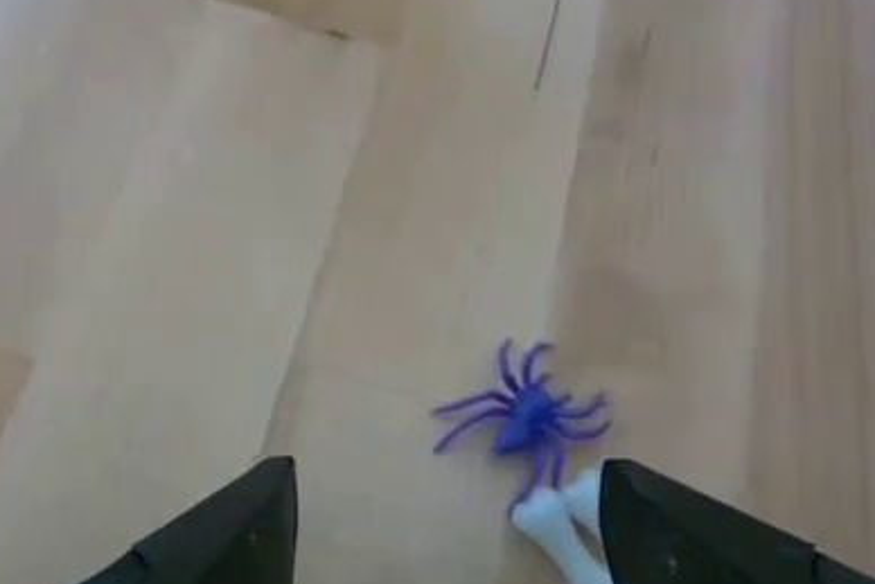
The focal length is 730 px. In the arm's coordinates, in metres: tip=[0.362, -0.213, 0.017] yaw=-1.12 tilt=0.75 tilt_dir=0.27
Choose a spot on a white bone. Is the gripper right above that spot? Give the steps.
White bone: pixel (569, 549)
Going straight down, the gripper lands at: (423, 516)
Error right in the picture ≈ 0.026 m
Error up in the picture ≈ -0.006 m
Picture right, in the arm's axes = (cos(yaw), sin(yaw)) = (cos(-1.12), sin(-1.12)) = (0.436, -0.900)
Picture up, in the arm's axes = (-sin(yaw), cos(yaw)) = (0.900, 0.436)
Move = error right * picture right + error up * picture up = 0.026 * (0.436, -0.900) + (-0.006) * (0.900, 0.436) = (0.006, -0.026) m
Goal = tip + move = (0.362, -0.213) + (0.006, -0.026) = (0.368, -0.239) m
Distance to move = sqrt(0.006^2 + (-0.026)^2) = 0.027 m
Lined up (within 0.02 m)? 0.027 >= 0.02, so no
